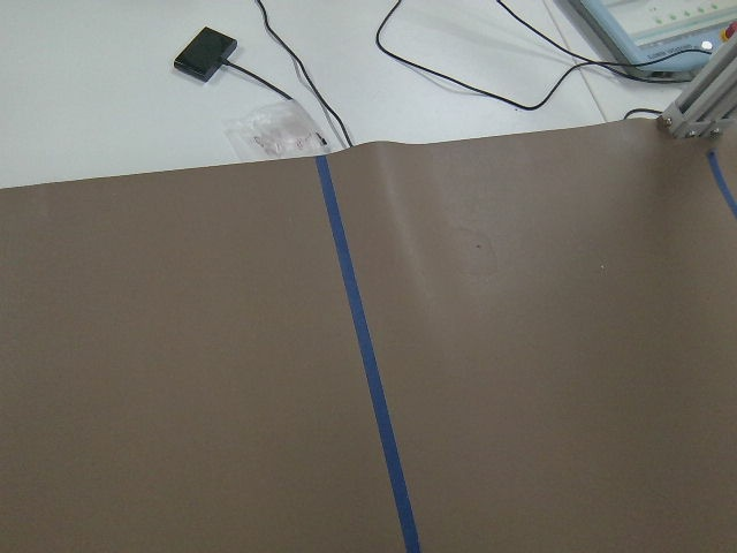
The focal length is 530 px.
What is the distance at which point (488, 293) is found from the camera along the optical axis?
0.455m

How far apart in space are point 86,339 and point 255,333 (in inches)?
4.81

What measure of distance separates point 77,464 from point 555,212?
439 millimetres

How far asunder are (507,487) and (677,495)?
0.134 m

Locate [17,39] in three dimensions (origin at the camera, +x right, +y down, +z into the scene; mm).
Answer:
(-424, -289, 642)

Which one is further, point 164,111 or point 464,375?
point 164,111

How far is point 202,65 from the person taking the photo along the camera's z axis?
0.646 metres

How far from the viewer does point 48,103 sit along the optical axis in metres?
0.608

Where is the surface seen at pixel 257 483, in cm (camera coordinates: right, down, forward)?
(-7.7, 14.1, 37.0)

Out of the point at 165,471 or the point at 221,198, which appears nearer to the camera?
the point at 165,471

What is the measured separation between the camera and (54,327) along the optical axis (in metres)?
0.396

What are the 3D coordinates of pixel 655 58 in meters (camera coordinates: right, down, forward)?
(0.394, -0.303, 0.731)

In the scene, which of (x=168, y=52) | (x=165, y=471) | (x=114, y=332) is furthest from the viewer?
(x=168, y=52)

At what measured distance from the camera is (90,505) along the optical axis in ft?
1.150

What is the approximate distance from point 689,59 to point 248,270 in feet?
2.242

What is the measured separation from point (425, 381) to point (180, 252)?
0.730 ft

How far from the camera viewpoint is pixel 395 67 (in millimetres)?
705

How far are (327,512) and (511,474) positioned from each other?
0.450 ft

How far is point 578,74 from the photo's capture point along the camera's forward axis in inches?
29.10

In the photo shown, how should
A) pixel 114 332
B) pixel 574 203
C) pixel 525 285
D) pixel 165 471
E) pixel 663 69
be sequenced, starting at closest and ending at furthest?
pixel 165 471
pixel 114 332
pixel 525 285
pixel 574 203
pixel 663 69

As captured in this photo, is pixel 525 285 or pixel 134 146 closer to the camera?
pixel 525 285

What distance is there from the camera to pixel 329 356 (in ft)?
1.357

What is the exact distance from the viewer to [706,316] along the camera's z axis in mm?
473
